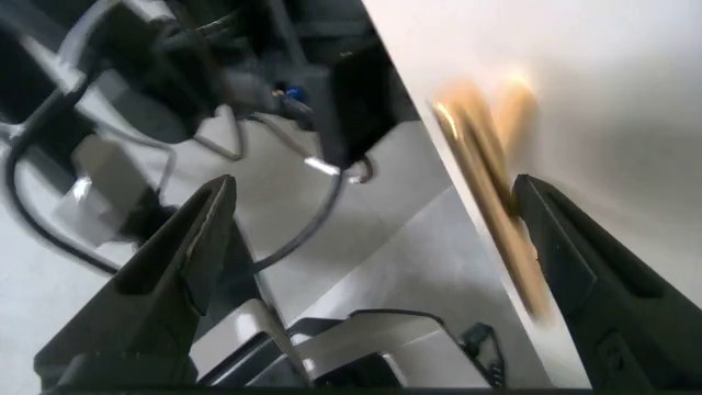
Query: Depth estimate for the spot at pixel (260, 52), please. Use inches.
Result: Maybe 8 in.
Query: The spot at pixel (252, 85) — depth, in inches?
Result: Maybe 9 in.
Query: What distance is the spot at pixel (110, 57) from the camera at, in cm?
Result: It's roughly 23 cm from the lens.
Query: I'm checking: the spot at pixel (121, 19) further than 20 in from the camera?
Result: No.
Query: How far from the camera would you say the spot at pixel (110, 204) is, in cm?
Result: Estimated at 40 cm.
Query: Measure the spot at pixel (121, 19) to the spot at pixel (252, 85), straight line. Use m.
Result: Close to 0.10 m.
